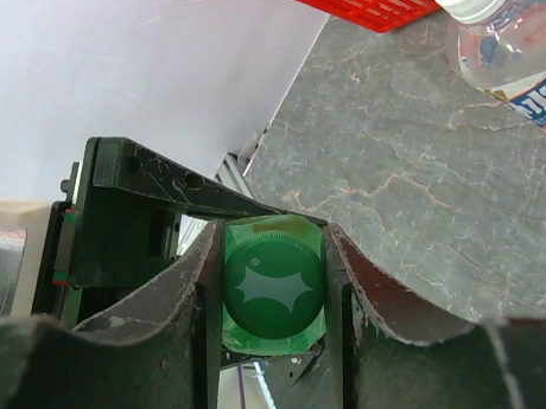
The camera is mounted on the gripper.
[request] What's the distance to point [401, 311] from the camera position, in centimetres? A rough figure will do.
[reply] 8 centimetres
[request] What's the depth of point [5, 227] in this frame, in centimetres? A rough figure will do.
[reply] 14 centimetres
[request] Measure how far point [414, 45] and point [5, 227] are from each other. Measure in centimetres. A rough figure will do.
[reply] 45 centimetres
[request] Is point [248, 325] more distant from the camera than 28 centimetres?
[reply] no
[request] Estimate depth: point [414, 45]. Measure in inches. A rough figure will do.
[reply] 19 inches
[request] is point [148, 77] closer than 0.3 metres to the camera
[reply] no
